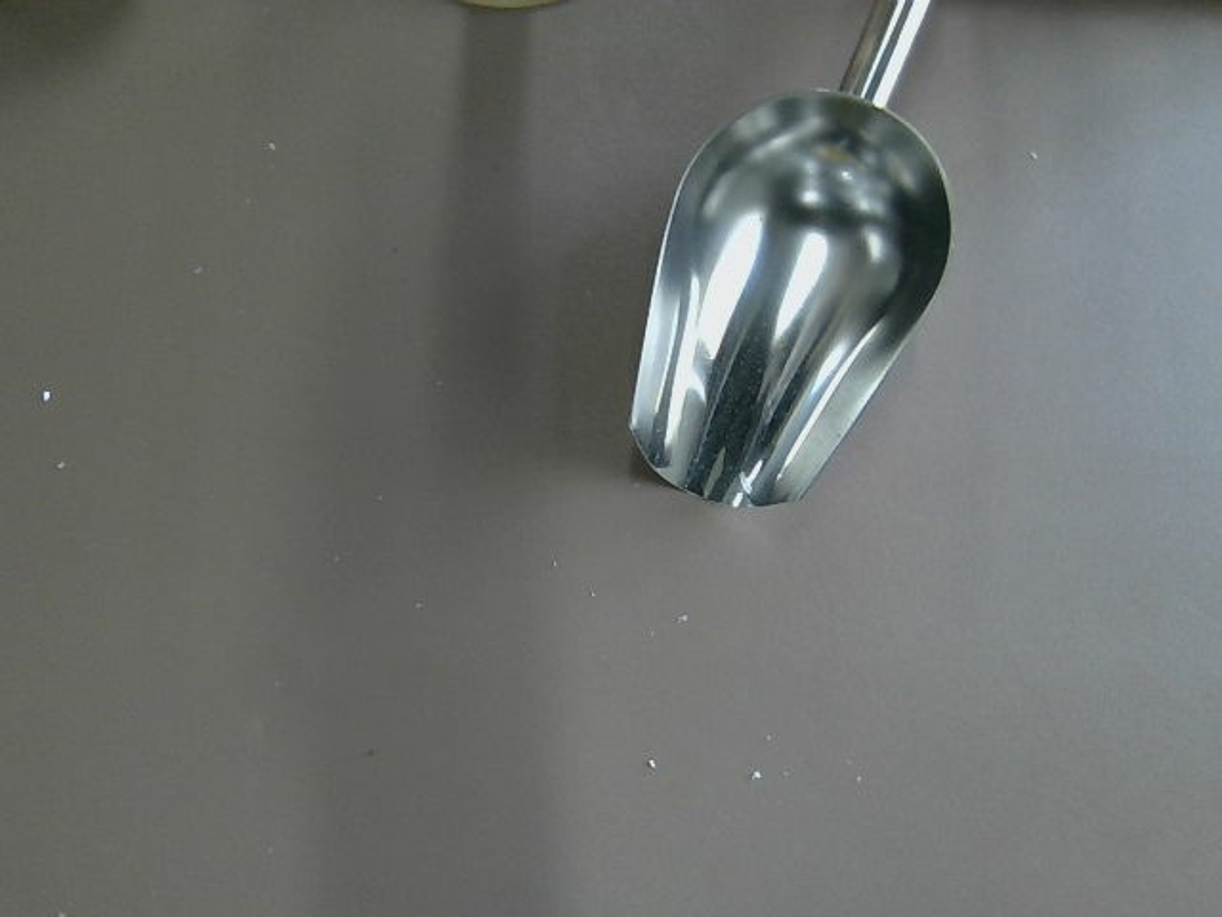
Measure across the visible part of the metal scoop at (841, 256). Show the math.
Physical size: about 9.7 cm
Edges: (670, 213), (940, 281)
Apparent size = sqrt((940 - 670)^2 + (281 - 213)^2) = 278 px
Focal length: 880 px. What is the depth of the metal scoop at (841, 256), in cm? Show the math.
Distance = focal length * physical size / apparent size = 880 * 9.7 / 278 = 30.7 cm
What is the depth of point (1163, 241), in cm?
34.5
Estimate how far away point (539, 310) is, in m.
0.346
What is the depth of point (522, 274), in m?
0.346
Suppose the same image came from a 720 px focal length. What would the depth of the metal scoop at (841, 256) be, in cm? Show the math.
Distance = focal length * physical size / apparent size = 720 * 9.7 / 278 = 25.1 cm
